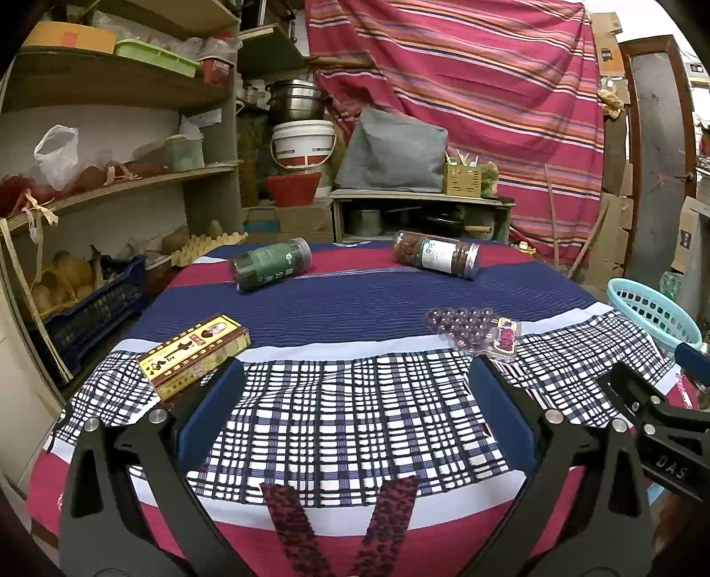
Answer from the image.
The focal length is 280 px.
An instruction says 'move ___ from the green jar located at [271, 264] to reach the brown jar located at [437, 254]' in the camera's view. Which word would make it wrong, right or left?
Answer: Left
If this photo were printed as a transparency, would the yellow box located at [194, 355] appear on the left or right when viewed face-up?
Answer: Left
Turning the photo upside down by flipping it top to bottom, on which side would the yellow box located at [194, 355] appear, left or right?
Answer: Left
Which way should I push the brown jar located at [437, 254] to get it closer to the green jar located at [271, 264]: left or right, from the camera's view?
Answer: Left
